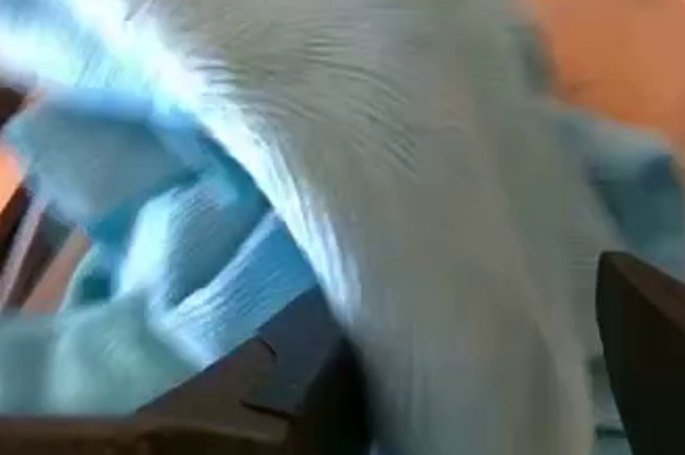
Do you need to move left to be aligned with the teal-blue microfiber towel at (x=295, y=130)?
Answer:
Yes.
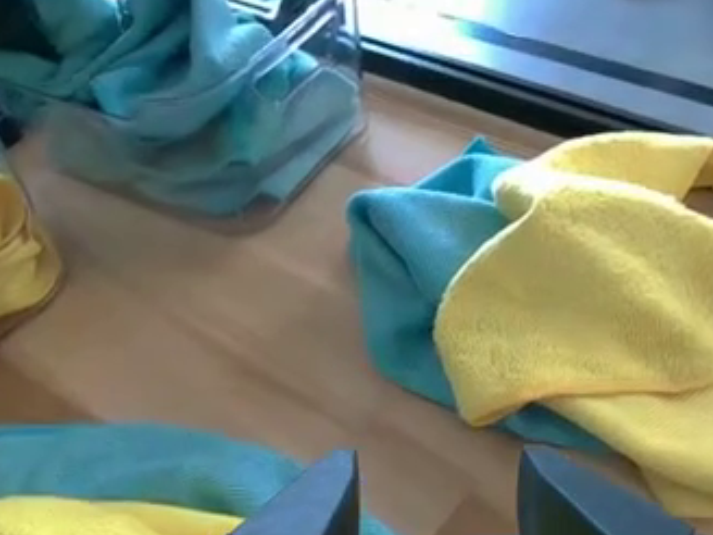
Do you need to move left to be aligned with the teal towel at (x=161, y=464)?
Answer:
Yes.
